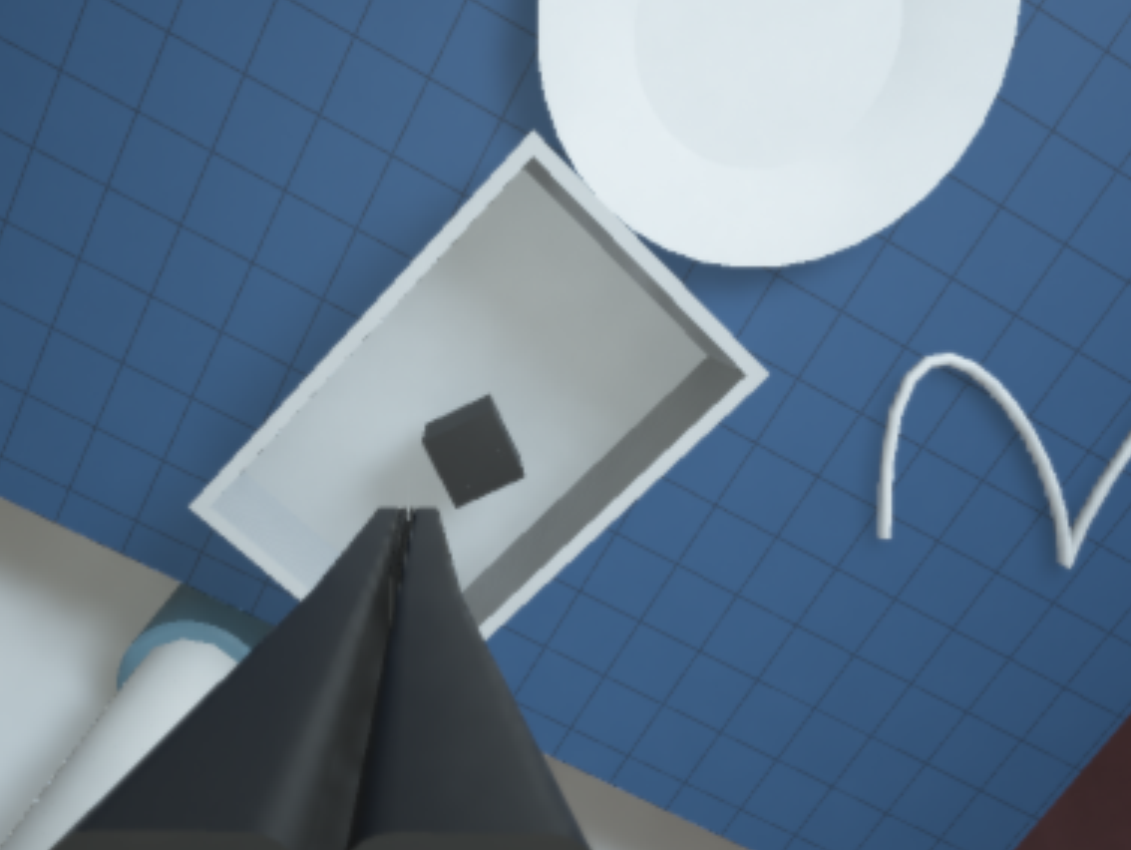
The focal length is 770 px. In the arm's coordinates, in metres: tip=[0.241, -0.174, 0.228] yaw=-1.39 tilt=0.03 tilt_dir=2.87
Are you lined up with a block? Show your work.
Block: at (474, 450)
Going straight down, the gripper lands at: (441, 359)
Offset right in the picture ≈ 0.018 m
Offset up in the picture ≈ -0.041 m
Picture right, in the arm's axes = (cos(yaw), sin(yaw)) = (cos(-1.39), sin(-1.39)) = (0.180, -0.984)
Picture up, in the arm's axes = (-sin(yaw), cos(yaw)) = (0.984, 0.180)
Move = offset right · picture right + offset up · picture up = 0.018 · (0.180, -0.984) + (-0.041) · (0.984, 0.180) = (-0.037, -0.025) m
New position = tip + move = (0.241, -0.174) + (-0.037, -0.025) = (0.204, -0.199) m
Length of the move = √((-0.037)² + (-0.025)²) = 0.045 m
Lined up (within 0.02 m)? 0.045 ≥ 0.02, so no
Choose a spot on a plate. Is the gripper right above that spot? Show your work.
Plate: at (776, 40)
Going straight down, the gripper lands at: (441, 359)
Offset right in the picture ≈ 0.165 m
Offset up in the picture ≈ 0.159 m
Picture right, in the arm's axes = (cos(yaw), sin(yaw)) = (cos(-1.39), sin(-1.39)) = (0.180, -0.984)
Picture up, in the arm's axes = (-sin(yaw), cos(yaw)) = (0.984, 0.180)
Move = offset right · picture right + offset up · picture up = 0.165 · (0.180, -0.984) + 0.159 · (0.984, 0.180) = (0.186, -0.134) m
New position = tip + move = (0.241, -0.174) + (0.186, -0.134) = (0.427, -0.308) m
Length of the move = √(0.186² + (-0.134)²) = 0.229 m
Lined up (within 0.02 m)? 0.229 ≥ 0.02, so no
